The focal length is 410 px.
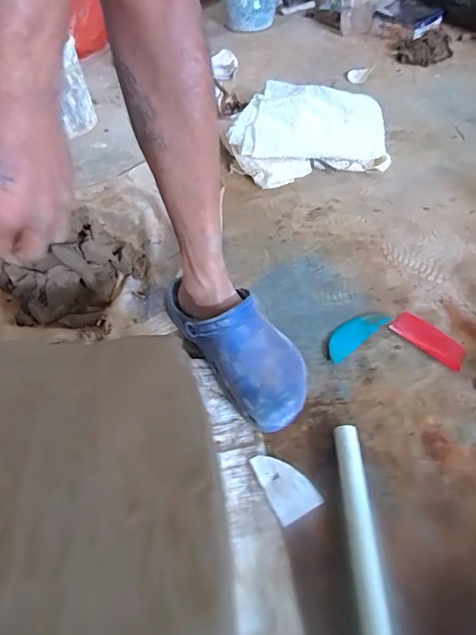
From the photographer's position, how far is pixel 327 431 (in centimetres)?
53.0

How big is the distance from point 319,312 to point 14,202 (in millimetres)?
462

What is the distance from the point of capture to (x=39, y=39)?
268 millimetres

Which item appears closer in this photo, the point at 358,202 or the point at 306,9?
the point at 358,202

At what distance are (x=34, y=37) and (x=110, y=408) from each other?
0.305 meters

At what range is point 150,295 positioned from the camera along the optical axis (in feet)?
2.204

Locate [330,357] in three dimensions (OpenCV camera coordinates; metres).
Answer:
(0.133, 0.057, 0.594)

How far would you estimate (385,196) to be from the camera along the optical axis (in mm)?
829

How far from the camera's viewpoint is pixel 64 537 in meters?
0.330

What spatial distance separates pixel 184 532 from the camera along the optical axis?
0.342 m

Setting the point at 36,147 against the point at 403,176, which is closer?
the point at 36,147

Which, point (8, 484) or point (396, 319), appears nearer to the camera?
point (8, 484)

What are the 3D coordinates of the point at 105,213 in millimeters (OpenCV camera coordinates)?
(-252, -198, 786)

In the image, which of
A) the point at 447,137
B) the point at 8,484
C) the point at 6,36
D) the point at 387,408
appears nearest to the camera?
the point at 6,36

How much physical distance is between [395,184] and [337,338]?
42.8 cm

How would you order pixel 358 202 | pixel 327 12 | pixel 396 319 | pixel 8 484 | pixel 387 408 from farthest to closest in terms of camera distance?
1. pixel 327 12
2. pixel 358 202
3. pixel 396 319
4. pixel 387 408
5. pixel 8 484

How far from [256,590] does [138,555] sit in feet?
0.537

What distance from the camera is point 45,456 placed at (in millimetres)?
379

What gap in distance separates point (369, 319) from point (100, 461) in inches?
17.27

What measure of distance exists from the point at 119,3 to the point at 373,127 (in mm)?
704

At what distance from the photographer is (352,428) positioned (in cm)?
51.0

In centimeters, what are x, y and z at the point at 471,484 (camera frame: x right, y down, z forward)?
(27.5, 19.6, 48.6)

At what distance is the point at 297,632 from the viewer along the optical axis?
1.306ft
